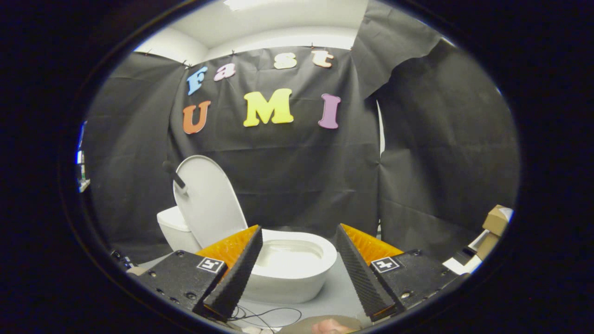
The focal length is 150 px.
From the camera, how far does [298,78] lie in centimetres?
98.2

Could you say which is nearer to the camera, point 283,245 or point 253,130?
point 283,245

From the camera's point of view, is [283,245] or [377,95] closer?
[283,245]

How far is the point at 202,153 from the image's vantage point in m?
1.109

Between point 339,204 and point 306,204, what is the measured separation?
0.261 metres

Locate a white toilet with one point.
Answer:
(297, 273)

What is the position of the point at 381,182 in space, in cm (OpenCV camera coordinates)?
(54.8, 10.1, 91.9)

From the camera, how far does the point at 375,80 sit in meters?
0.730

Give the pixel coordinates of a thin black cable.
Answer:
(264, 315)

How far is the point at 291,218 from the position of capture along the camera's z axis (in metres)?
1.167

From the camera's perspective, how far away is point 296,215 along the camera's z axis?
1.162 meters

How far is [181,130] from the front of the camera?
3.423 feet

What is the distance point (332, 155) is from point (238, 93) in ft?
3.176

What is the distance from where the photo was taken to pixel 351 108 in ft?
3.236

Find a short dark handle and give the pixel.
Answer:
[175, 177]

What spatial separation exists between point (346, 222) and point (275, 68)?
5.226 feet

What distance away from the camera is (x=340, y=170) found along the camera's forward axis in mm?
1100

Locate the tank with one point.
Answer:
(174, 229)

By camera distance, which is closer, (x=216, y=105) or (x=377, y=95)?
(x=377, y=95)

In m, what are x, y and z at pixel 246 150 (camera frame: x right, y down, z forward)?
(-0.428, -0.167, 1.102)

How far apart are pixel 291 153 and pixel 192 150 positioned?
93.9cm
